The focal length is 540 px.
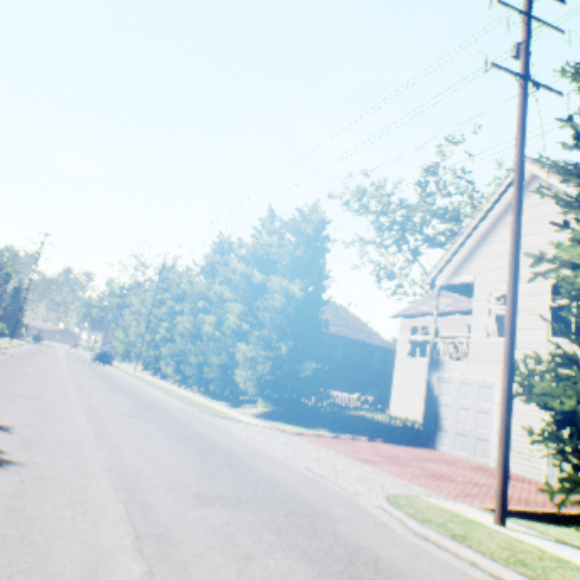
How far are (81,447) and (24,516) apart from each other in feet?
12.8

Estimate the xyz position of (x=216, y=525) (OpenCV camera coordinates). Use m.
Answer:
(-0.83, 2.46, 6.29)

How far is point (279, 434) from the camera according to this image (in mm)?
19414

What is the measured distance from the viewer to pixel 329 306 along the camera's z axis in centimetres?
6803

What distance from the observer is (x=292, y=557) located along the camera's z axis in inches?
230

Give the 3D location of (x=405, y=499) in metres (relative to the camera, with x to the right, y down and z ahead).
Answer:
(2.03, 3.67, 10.80)

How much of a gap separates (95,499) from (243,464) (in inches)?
203

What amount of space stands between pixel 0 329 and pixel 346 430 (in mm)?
64463

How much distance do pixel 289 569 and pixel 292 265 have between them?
22325 millimetres

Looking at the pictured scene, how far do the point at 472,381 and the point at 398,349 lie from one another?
13.6 meters

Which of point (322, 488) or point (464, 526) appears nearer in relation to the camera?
point (464, 526)

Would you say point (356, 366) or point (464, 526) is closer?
point (464, 526)

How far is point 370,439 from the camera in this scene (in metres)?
23.0

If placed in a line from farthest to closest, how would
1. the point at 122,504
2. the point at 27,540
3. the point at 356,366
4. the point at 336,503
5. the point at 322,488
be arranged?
1. the point at 356,366
2. the point at 322,488
3. the point at 336,503
4. the point at 122,504
5. the point at 27,540

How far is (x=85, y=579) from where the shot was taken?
4.05m

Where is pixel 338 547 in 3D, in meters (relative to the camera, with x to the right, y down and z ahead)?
(0.49, 2.79, 6.69)

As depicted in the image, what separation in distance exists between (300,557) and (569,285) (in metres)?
7.91

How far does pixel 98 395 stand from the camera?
1860 cm

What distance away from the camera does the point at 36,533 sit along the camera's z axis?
465cm

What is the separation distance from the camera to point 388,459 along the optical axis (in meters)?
18.5

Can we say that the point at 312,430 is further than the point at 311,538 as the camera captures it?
Yes

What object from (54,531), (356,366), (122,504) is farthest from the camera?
(356,366)

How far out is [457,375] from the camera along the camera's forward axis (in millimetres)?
22827
